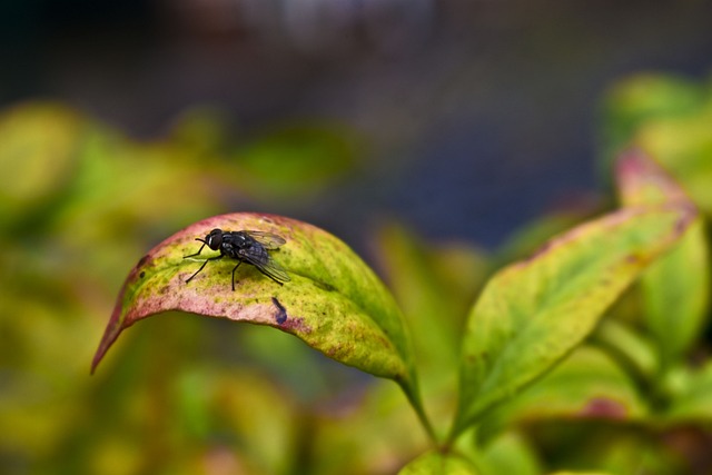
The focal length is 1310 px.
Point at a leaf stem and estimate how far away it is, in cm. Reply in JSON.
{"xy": [418, 408], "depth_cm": 11.1}
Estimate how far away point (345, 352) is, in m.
0.10
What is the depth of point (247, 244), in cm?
10.5
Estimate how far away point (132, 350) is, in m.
0.16
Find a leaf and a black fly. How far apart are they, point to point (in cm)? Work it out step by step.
Leaf: at (290, 308), depth ≈ 9.8 cm
Black fly: at (245, 251), depth ≈ 10.5 cm
Gap across the image ≈ 0.6 cm
Depth gap = 10.5 − 9.8 = 0.7 cm
Straight-line distance = √(gap across the image² + depth gap²) = √(0.6² + 0.7²) = 0.9 cm
